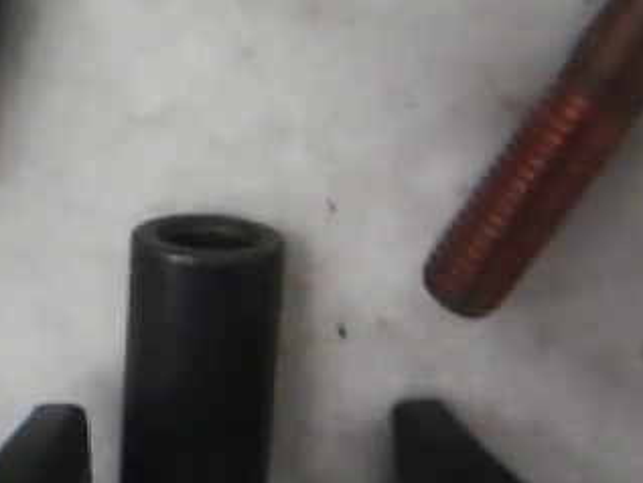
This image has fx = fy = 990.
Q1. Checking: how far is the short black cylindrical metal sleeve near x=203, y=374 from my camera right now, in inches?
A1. Roughly 4.2 inches

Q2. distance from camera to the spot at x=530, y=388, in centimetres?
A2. Roughly 11.8 centimetres

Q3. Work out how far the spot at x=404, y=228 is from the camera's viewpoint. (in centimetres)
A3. Roughly 11.4 centimetres

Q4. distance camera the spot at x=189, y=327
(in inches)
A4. Roughly 4.2 inches

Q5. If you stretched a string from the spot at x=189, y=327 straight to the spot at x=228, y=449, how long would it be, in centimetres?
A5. Roughly 1.5 centimetres

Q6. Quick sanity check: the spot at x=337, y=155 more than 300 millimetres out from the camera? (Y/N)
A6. N

